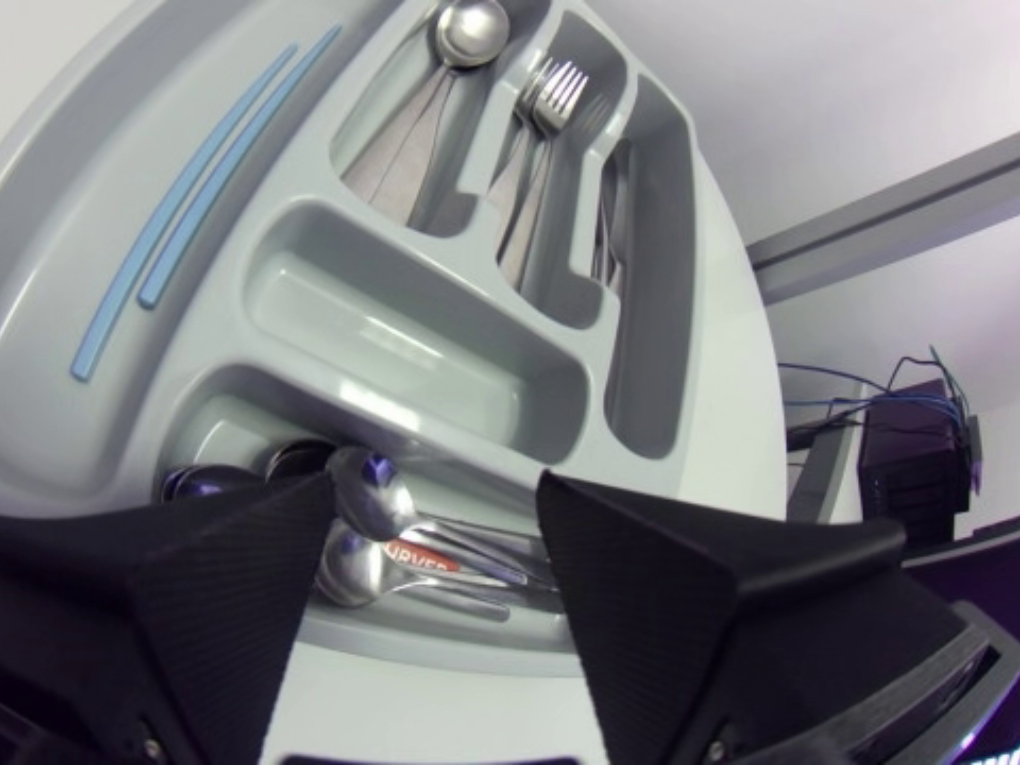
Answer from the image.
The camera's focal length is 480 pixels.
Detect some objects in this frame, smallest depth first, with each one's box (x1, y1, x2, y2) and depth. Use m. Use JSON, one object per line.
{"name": "metal spoon", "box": [314, 521, 510, 623], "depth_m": 0.136}
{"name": "metal spoon", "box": [325, 446, 552, 589], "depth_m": 0.145}
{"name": "metal spoon", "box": [344, 0, 510, 225], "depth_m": 0.201}
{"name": "metal fork", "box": [495, 62, 589, 289], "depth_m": 0.267}

